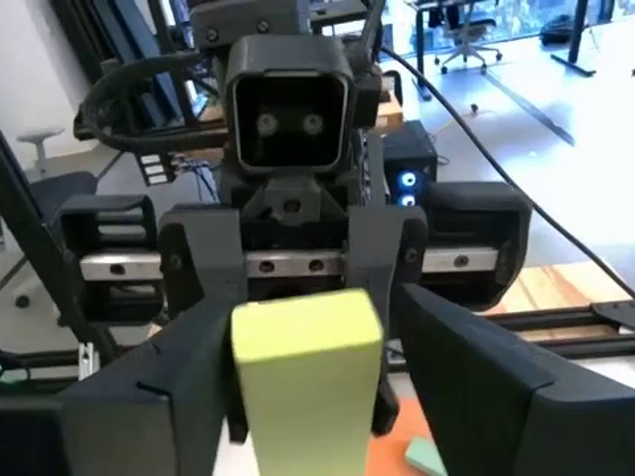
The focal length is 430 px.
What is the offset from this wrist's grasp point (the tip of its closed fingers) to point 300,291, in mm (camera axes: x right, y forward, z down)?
(-10, 67, 4)

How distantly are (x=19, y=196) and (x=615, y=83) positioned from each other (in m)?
4.40

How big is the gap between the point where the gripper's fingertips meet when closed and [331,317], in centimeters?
1.9

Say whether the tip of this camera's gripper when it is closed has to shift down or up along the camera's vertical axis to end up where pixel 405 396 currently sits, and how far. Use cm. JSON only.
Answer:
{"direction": "down", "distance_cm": 18.6}

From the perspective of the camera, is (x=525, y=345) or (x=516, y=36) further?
(x=516, y=36)

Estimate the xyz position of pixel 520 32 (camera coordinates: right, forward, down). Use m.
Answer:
(2.014, 4.395, -2.048)

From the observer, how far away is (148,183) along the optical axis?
170.9 cm

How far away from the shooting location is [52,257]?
492mm

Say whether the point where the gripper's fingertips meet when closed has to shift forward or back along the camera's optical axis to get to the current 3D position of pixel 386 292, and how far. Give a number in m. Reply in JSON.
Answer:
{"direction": "forward", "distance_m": 0.035}

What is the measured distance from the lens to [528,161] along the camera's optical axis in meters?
2.82

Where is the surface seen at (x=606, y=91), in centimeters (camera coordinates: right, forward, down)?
(229.4, 356.0, -116.3)

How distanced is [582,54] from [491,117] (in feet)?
5.06

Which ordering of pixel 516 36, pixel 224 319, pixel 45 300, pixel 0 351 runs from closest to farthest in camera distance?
pixel 224 319
pixel 0 351
pixel 45 300
pixel 516 36

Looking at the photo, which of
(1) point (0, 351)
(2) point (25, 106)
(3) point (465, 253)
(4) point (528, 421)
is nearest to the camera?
(4) point (528, 421)

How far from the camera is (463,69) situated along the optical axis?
4.66m

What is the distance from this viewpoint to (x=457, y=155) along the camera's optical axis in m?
3.01

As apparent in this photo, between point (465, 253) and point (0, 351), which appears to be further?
point (0, 351)

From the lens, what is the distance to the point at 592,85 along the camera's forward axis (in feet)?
12.18

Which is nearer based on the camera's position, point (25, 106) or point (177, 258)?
point (177, 258)

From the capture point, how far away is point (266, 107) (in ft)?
0.52

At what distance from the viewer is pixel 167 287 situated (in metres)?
0.15

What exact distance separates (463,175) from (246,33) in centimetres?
276.2

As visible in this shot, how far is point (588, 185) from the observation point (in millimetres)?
2498

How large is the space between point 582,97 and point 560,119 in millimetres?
517

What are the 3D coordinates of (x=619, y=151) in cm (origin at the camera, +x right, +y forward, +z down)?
(184.1, 274.0, -52.9)

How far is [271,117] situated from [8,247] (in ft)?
7.48

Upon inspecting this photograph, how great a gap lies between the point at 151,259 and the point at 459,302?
13.2cm
